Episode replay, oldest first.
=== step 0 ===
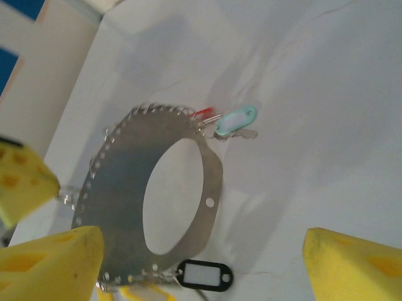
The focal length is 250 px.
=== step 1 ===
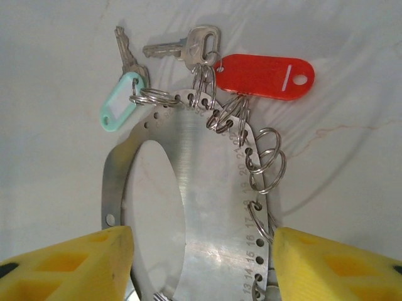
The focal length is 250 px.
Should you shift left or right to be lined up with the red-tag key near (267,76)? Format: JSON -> {"result": "right"}
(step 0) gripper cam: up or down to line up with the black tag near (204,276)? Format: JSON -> {"result": "down"}
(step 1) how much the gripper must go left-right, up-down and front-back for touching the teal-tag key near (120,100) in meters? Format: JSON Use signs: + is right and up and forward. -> {"right_m": -0.057, "up_m": 0.026, "forward_m": 0.099}
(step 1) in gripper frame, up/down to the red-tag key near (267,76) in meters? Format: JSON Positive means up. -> {"up_m": 0.051}
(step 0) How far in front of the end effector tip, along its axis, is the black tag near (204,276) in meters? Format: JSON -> {"result_m": 0.075}
